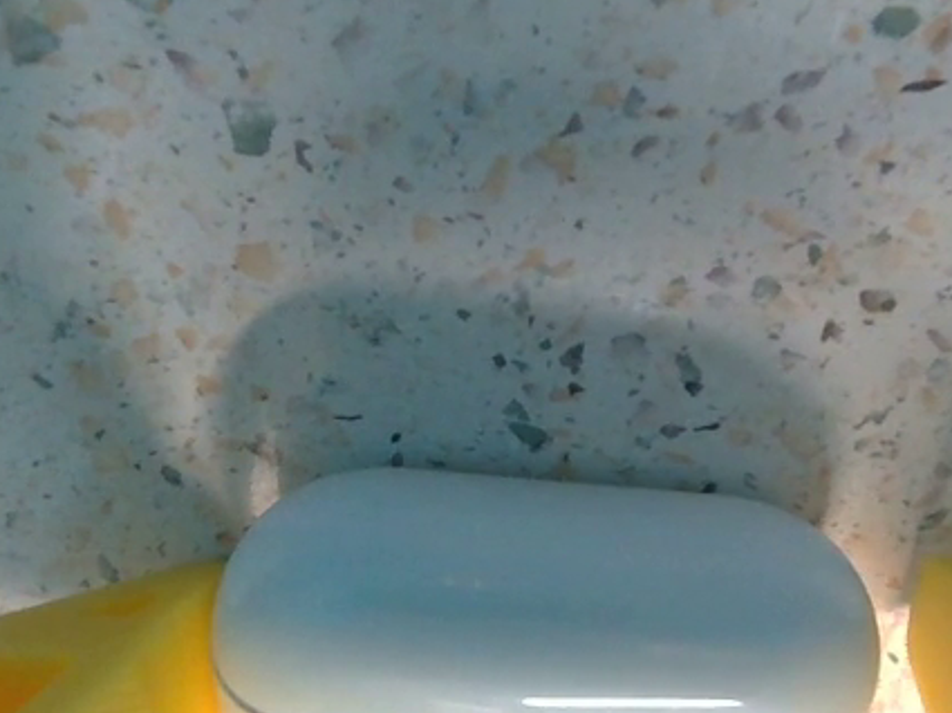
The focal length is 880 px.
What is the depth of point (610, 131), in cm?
7.0
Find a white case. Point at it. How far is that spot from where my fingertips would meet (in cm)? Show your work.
Where the fingertips would meet: at (578, 602), depth ~ 9.3 cm
White case: at (543, 626), depth ~ 6.9 cm
Forward = object depth - fingertip depth = 6.9 - 9.3 = -2.4 cm
Right of the fingertips ~ -0.3 cm
Down from the fingertips ~ -0.7 cm
Straight-line distance = sqrt(forward**2 + right**2 + down**2) = sqrt((-2.4)**2 + (-0.3)**2 + (-0.7)**2) = 2.5 cm
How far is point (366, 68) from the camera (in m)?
0.068
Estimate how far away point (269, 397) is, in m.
0.081
